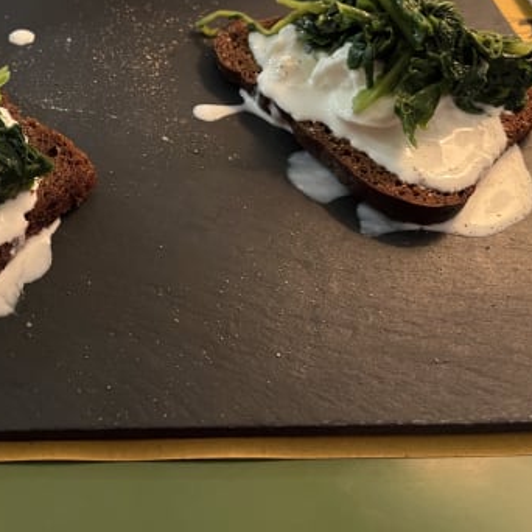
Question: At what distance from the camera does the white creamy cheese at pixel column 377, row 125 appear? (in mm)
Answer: 401 mm.

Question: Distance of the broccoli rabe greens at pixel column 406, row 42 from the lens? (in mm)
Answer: 405 mm.

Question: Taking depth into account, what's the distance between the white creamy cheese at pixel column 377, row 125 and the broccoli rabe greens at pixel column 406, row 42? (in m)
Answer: 0.029 m.

